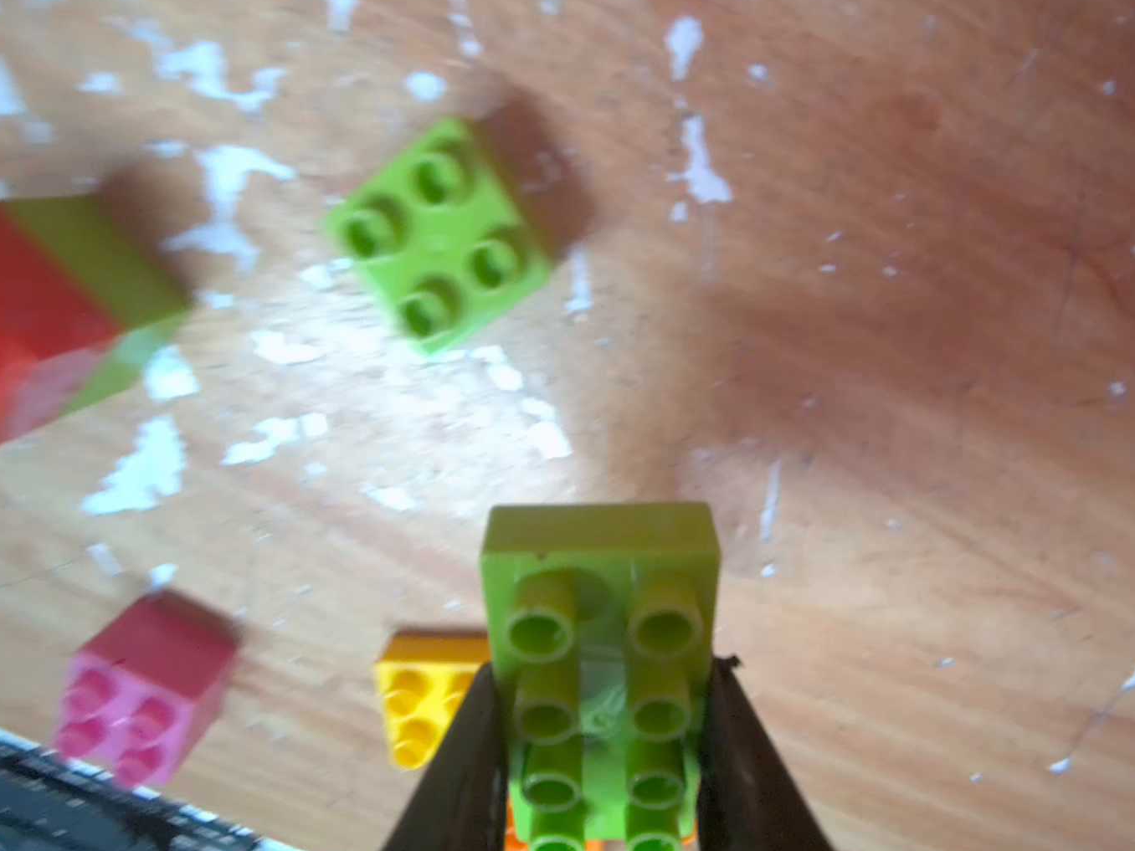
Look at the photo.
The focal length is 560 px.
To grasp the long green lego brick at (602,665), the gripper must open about 3.2cm.
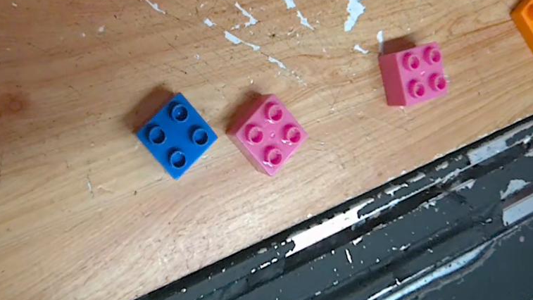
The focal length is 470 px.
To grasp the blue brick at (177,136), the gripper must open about 3.2cm.
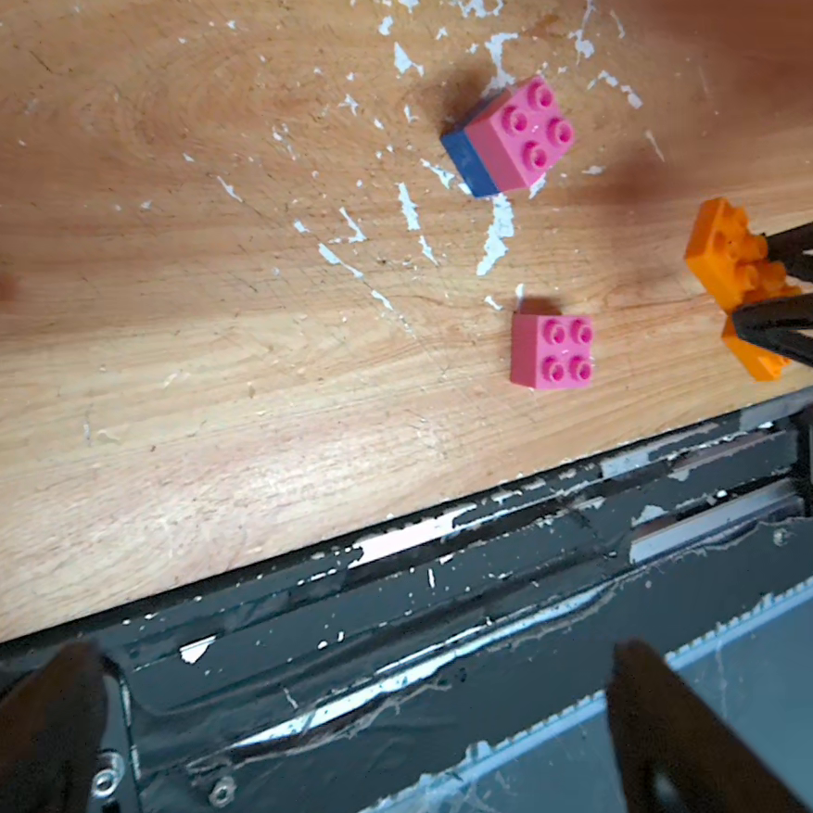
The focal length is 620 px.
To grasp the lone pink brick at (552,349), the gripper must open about 3.7cm.
